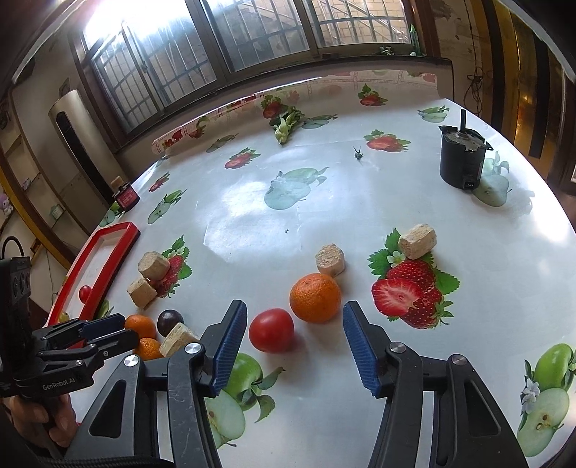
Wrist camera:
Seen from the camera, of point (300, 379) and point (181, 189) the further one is point (181, 189).
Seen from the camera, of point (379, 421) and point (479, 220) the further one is point (479, 220).
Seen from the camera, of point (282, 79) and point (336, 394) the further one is point (282, 79).
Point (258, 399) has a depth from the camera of 132 mm.
